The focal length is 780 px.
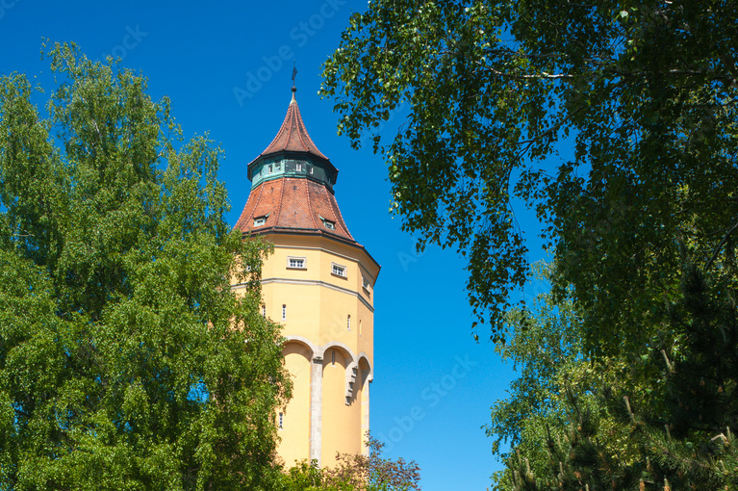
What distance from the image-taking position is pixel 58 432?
17895mm

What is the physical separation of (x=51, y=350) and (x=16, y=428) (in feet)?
6.29

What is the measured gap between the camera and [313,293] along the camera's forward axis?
3404 centimetres

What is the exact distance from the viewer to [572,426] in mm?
12559

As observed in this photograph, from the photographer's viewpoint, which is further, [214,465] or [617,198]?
[214,465]

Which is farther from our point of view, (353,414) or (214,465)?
(353,414)

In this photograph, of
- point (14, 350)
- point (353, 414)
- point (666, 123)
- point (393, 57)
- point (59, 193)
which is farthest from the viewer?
point (353, 414)

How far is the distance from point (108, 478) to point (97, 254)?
576cm

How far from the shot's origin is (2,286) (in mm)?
17901

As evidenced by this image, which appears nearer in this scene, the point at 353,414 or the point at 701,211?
the point at 701,211

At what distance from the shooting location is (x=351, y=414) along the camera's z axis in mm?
34588

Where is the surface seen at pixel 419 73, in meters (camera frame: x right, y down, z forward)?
(0.80, -2.70, 12.29)

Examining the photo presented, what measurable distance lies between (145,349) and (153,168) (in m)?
6.85

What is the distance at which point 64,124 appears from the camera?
21.7 metres

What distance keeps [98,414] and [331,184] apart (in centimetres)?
2593

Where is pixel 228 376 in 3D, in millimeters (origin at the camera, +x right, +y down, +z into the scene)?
(-3210, 2998, 17780)

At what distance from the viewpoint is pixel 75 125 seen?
69.8 feet

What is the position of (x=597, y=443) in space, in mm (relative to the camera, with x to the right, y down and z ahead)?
(3573, 3102, 12406)

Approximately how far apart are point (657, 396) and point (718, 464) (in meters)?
2.56

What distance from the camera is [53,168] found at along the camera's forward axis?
64.8 ft

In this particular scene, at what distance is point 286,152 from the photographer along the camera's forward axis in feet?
129

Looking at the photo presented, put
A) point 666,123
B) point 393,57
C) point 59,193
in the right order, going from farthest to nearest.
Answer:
1. point 59,193
2. point 393,57
3. point 666,123

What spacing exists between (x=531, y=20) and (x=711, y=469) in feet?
23.7
